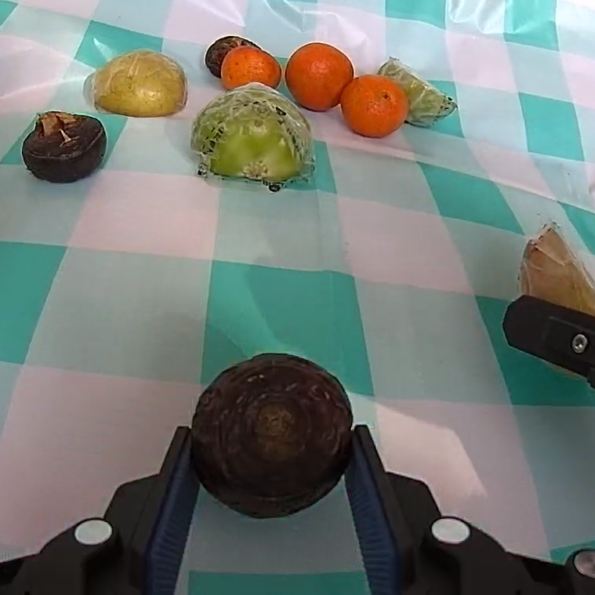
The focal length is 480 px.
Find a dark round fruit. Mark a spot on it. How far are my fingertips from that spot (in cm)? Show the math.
Where the fingertips would meet: at (275, 448), depth ≈ 13.1 cm
Dark round fruit: at (270, 431), depth ≈ 10.6 cm
Forward = object depth - fingertip depth = 10.6 - 13.1 = -2.5 cm
Right of the fingertips ≈ -0.1 cm
Down from the fingertips ≈ -1.0 cm
Total distance = √(forward² + right² + down²) = √((-2.5)² + (-0.1)² + (-1.0)²) = 2.7 cm
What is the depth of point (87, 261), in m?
0.170
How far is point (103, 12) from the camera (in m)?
0.283
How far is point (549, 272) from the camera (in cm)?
14.5
